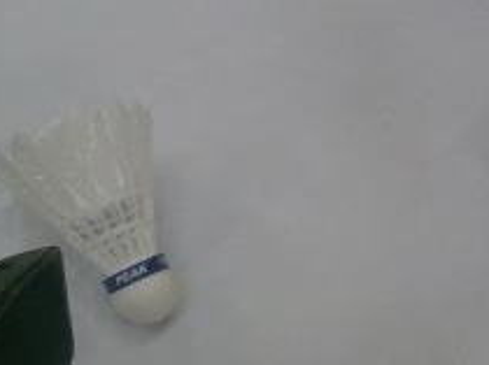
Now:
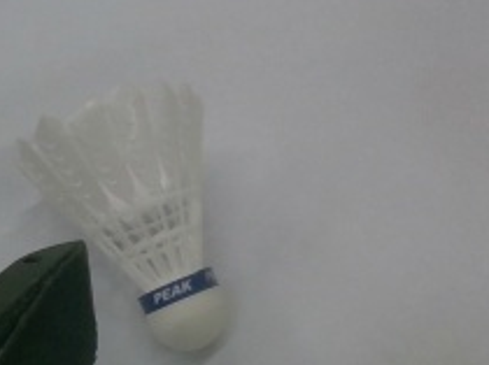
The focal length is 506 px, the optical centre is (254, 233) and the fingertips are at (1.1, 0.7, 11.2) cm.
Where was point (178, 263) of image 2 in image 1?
[135, 251]
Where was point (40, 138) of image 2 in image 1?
[14, 150]
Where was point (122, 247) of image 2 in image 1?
[87, 239]
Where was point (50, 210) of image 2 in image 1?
[23, 210]
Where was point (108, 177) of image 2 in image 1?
[73, 181]
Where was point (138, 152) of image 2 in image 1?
[97, 159]
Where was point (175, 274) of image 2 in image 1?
[133, 260]
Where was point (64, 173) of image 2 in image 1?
[35, 178]
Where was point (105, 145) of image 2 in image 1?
[70, 155]
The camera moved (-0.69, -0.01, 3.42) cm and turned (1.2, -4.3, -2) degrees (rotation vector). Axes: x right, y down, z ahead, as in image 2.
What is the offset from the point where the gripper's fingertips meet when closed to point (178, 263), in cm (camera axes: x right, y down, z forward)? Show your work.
In image 1: (135, 251)
Lens distortion: small
Corrected for the turn = (135, 251) rotated by (-1.2, 4.3, 2) degrees = (174, 258)
Disparity in y = 258 - 263 = -5 px, too small to triangulate
Depth ≈ 15.6 cm
Right of the camera = (x - centre x) × depth / focal length = (178 - 254) × 15.6 / 506 = -2.3 cm
Down from the camera = (y - centre y) × depth / focal length = (263 - 233) × 15.6 / 506 = 0.9 cm
From the fingertips = (right, down, depth) - fingertips = (-2.3, 0.9, 15.6) - (1.1, 0.7, 11.2) = (-3.4, 0.2, 4.4) cm
If I closed now, would that point be between the fingertips? no
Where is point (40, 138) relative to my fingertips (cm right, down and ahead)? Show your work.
In image 1: (14, 150)
Lens distortion: small
Corrected for the turn = (14, 150) rotated by (-1.2, 4.3, 2) degrees = (62, 156)
Disparity in x = 62 - 40 = 22 px
Pixels from centre = 62 - 254 = -192 px
Depth = (focal length × move right - pixels from centre × move ahead) / disparity = (506 × (-0.69) - (-192) × 3.42) / 22 = (-349.14 - (-656.64)) / 22 = 307.5 / 22 = 14.0 cm
Right of the camera = (x - centre x) × depth / focal length = (40 - 254) × 14.0 / 506 = -5.9 cm
Down from the camera = (y - centre y) × depth / focal length = (138 - 233) × 14.0 / 506 = -2.6 cm
From the fingertips = (right, down, depth) - fingertips = (-5.9, -2.6, 14.0) - (1.1, 0.7, 11.2) = (-7.0, -3.3, 2.8) cm
If I closed now, would that point be between the fingertips? no
